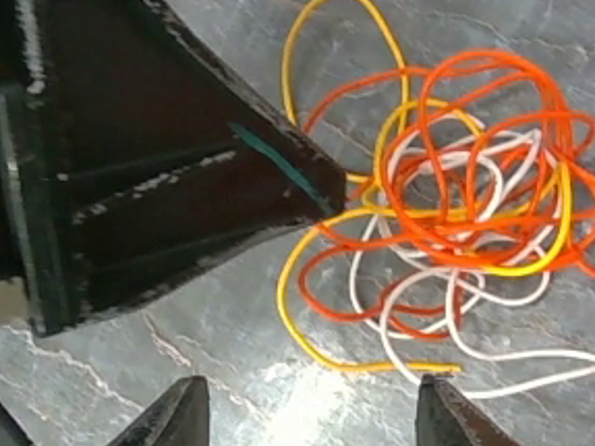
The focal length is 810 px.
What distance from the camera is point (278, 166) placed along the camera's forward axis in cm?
18.9

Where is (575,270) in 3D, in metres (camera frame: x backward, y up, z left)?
(-0.231, -0.014, -0.080)

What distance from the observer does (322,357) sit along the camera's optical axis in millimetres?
254

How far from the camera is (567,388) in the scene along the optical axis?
22.7 centimetres

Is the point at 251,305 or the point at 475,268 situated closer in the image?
the point at 475,268

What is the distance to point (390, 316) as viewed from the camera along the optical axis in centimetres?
24.9

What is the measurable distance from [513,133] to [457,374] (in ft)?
0.24

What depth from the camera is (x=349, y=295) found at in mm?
256

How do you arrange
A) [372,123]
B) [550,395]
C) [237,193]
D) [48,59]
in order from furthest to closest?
[372,123], [550,395], [237,193], [48,59]

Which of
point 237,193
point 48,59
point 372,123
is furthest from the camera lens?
point 372,123

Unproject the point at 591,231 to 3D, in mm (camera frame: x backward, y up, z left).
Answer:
(-230, -2, -84)

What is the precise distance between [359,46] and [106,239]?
0.437 feet

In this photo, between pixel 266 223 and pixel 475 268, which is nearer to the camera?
pixel 266 223

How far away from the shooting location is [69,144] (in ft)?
0.50

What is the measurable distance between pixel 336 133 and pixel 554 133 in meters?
0.07

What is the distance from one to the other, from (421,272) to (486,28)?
0.253 feet

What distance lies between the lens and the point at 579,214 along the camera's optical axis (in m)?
0.23

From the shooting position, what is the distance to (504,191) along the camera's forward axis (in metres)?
0.23

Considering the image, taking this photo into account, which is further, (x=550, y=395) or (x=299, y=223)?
(x=550, y=395)

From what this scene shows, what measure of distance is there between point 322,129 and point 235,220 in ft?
0.29

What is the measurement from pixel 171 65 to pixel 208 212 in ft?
0.11

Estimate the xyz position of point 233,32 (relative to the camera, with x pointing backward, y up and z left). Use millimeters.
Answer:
(-286, 65, 22)

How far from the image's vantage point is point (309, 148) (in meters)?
0.19
